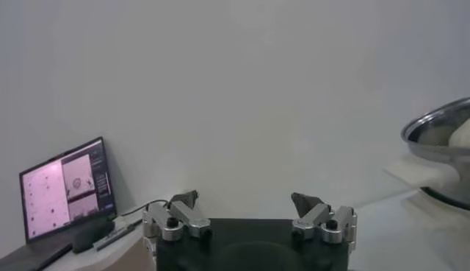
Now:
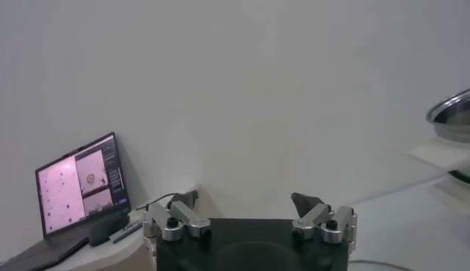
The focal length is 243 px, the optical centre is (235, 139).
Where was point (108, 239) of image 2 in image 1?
[91, 246]
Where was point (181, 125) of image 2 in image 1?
[169, 132]
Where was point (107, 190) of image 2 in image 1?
[93, 195]
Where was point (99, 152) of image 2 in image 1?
[86, 156]
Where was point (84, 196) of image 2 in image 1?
[69, 201]
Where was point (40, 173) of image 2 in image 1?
[24, 176]
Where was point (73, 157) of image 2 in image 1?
[59, 161]
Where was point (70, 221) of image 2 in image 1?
[55, 226]
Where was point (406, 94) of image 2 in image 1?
[387, 108]
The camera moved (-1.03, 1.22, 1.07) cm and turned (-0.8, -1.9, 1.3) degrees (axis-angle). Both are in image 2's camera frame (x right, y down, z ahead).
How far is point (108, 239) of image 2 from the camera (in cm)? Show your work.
Same point in image 1: (91, 246)
Lens distortion: small
Corrected for the turn = (91, 246) rotated by (0.8, 1.9, -1.3) degrees = (105, 243)
Shift in y = 243 - 239 = 4 px, too small to triangulate
Depth by eye ≈ 46.1 cm
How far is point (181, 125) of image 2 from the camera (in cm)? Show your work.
Same point in image 1: (169, 132)
Lens distortion: small
Corrected for the turn = (169, 132) rotated by (0.8, 1.9, -1.3) degrees = (177, 130)
Shift in y = 130 - 125 = 5 px, too small to triangulate
Depth by eye ≈ 67.2 cm
